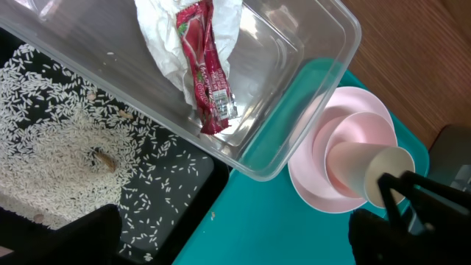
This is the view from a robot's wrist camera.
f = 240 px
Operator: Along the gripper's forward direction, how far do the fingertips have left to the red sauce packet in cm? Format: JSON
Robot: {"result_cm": 18.8}
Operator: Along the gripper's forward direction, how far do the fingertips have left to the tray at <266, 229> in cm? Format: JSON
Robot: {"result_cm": 18.0}
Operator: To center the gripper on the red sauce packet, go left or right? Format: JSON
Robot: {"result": "left"}
